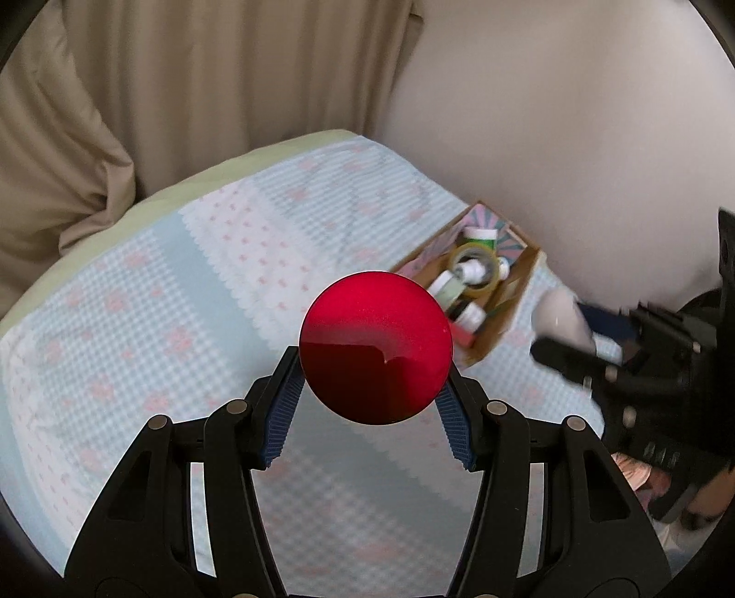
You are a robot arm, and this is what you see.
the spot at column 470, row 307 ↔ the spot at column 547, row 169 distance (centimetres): 57.9
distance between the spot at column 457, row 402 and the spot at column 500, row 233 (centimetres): 54.6
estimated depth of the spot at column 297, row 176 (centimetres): 60.7
